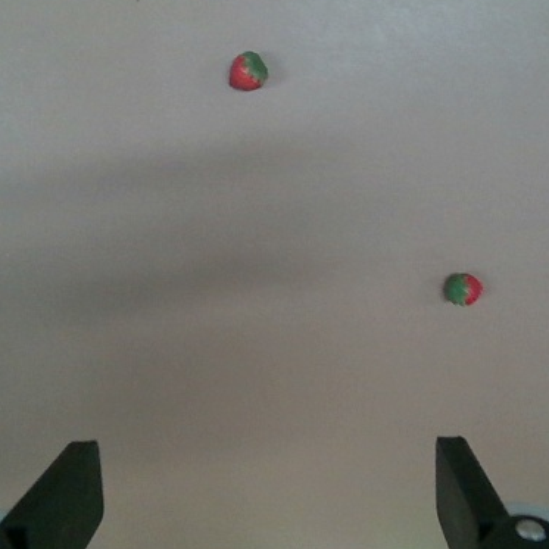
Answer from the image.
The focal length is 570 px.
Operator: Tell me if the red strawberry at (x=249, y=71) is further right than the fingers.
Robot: Nope.
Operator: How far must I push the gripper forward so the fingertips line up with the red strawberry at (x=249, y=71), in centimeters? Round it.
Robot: Estimated 34 cm.
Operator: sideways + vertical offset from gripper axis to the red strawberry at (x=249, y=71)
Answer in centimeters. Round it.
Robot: The gripper should go 4 cm left and 16 cm up.
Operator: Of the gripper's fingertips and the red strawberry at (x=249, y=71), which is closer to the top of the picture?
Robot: The red strawberry at (x=249, y=71) is nearer the top of the picture than the gripper's fingertips.
